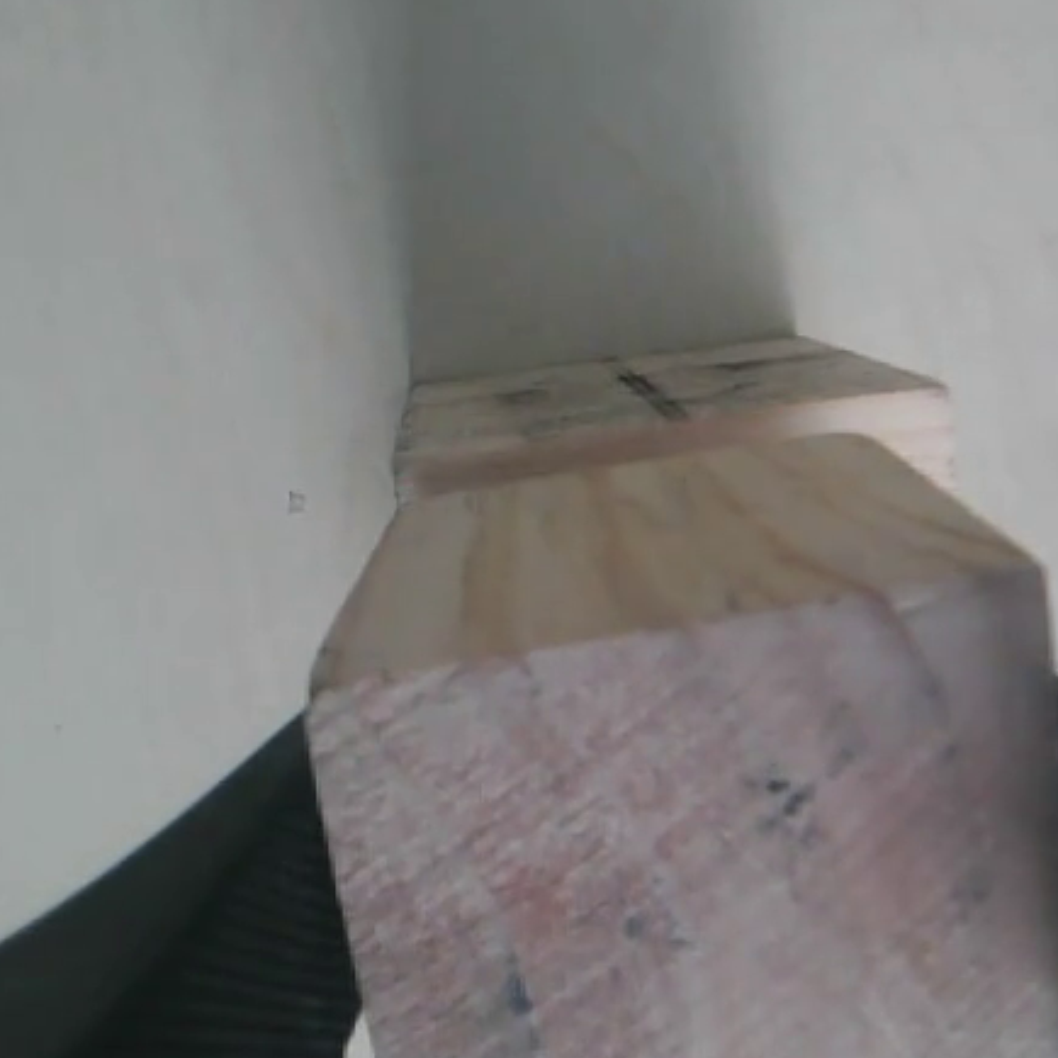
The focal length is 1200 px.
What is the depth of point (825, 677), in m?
0.096
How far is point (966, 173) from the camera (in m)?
0.243
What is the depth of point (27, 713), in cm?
23.2
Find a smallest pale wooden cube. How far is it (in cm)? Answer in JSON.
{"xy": [682, 733], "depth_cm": 9.4}
